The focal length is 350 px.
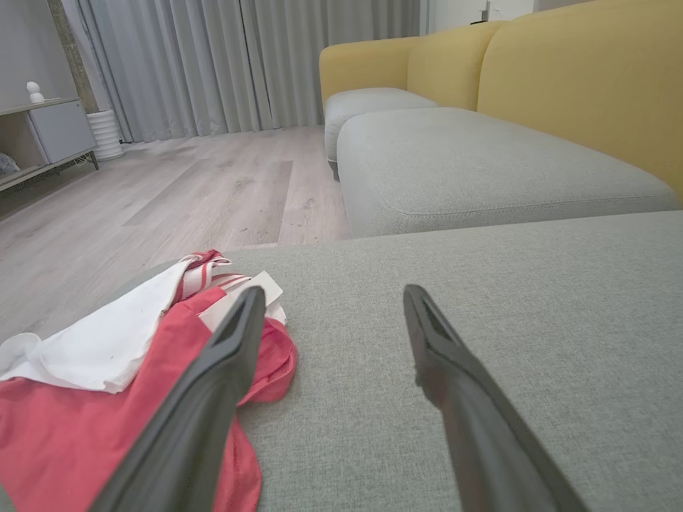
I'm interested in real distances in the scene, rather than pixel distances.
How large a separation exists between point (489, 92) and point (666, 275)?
1.348 m

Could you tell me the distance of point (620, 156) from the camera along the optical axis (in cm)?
79.2

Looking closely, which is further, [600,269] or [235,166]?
[235,166]

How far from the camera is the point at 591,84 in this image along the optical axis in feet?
2.862

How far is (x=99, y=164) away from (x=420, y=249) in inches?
124.86

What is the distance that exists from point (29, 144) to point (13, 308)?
1.522 m

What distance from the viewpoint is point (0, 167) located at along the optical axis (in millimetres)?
1872

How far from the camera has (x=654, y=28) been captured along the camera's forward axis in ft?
2.298

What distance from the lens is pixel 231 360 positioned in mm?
72

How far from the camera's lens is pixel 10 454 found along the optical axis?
6.69 inches

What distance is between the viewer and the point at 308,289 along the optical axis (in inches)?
13.05

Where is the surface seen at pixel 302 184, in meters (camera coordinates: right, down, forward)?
(-0.208, -0.381, 1.861)

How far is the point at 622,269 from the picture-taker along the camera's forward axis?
1.029 ft

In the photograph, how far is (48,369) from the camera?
0.211m

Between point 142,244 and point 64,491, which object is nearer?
point 64,491

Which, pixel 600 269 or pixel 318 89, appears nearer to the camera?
pixel 600 269

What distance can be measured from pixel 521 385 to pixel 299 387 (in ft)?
0.468

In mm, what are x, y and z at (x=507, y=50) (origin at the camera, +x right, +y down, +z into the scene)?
(597, -742, 1265)

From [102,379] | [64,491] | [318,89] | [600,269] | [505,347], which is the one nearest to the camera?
[64,491]

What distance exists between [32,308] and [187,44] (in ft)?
9.944

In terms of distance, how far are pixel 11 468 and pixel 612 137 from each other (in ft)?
3.639

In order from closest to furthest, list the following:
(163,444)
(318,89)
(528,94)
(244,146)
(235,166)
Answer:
(163,444) → (528,94) → (235,166) → (244,146) → (318,89)

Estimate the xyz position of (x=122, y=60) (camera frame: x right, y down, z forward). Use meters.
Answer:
(-2.017, -1.805, 3.147)
